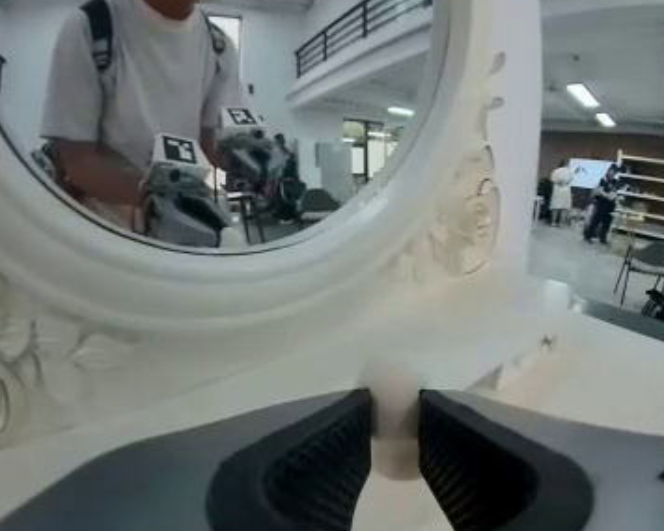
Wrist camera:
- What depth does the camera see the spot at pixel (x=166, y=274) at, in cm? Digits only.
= 18.0
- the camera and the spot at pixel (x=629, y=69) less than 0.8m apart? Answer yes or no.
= No.
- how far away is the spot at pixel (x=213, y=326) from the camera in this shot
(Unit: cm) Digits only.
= 20.1
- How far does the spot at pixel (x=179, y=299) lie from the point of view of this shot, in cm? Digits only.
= 18.4
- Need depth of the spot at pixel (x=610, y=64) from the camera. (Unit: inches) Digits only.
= 72.8
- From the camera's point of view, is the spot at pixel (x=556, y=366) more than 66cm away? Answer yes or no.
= No.
